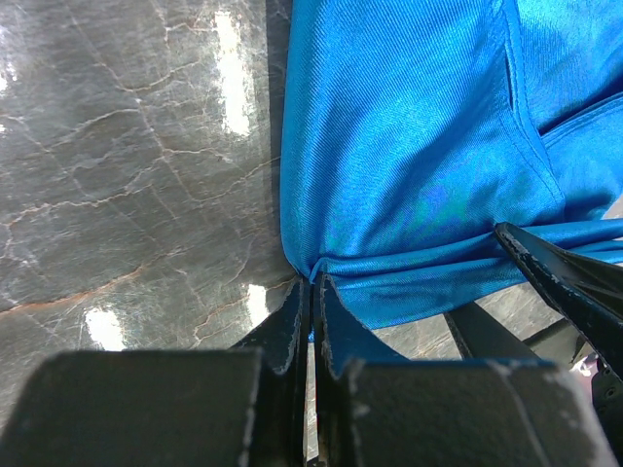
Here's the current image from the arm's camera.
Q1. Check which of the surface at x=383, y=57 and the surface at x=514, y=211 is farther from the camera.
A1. surface at x=514, y=211

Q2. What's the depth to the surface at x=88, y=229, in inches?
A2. 4.0

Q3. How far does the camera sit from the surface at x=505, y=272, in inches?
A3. 7.5

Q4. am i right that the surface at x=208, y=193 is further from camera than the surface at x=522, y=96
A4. No.

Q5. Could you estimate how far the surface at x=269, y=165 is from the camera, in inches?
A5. 4.6

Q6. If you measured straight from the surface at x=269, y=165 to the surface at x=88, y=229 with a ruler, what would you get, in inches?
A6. 2.1

